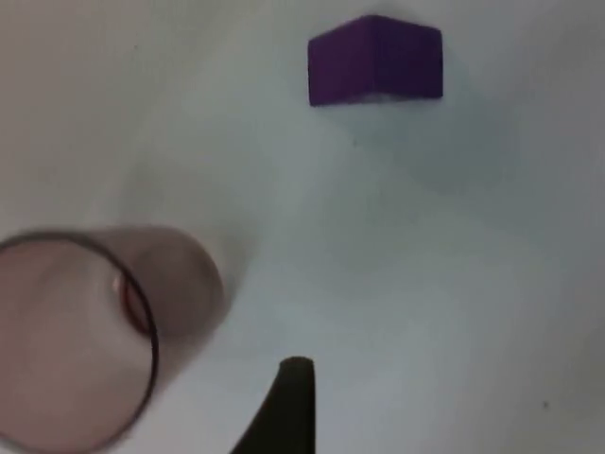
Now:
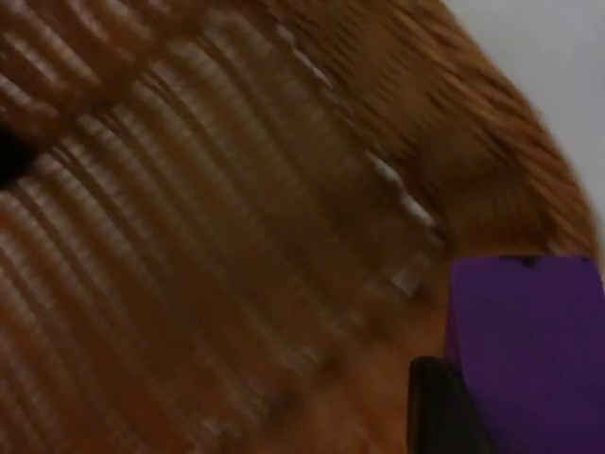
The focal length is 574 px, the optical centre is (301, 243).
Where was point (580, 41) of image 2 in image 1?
out of view
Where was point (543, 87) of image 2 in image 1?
out of view
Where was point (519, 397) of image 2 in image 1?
moved
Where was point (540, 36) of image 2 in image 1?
out of view
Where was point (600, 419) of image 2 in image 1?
on the gripper
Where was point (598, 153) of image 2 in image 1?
out of view
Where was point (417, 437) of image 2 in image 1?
on the gripper
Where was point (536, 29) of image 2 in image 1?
out of view
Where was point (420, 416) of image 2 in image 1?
on the gripper
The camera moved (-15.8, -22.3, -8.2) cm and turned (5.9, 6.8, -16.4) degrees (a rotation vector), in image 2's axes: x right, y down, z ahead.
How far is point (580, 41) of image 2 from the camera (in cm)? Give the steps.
Match in image 1: out of view, so can't triangulate
Depth by eye ≈ 37.3 cm
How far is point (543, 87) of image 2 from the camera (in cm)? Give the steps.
Match in image 1: out of view, so can't triangulate
Depth by eye ≈ 37.1 cm
